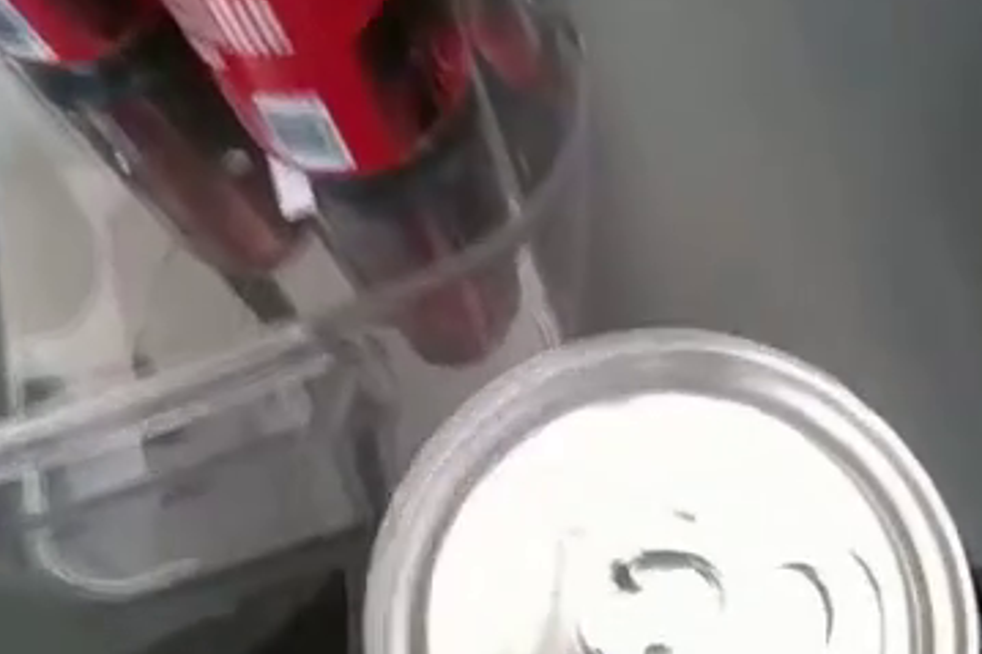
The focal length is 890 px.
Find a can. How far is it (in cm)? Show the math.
Position in the image: (671, 614)
Edge pixels: (365, 636), (977, 636)
Size in the image = 977 - 365 = 612 px
Actual size: about 5.8 cm
Distance = focal length * actual size / size in the image = 890 * 5.8 / 612 = 8.4 cm
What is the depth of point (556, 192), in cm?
24.6
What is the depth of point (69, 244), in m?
0.259
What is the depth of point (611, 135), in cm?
25.0
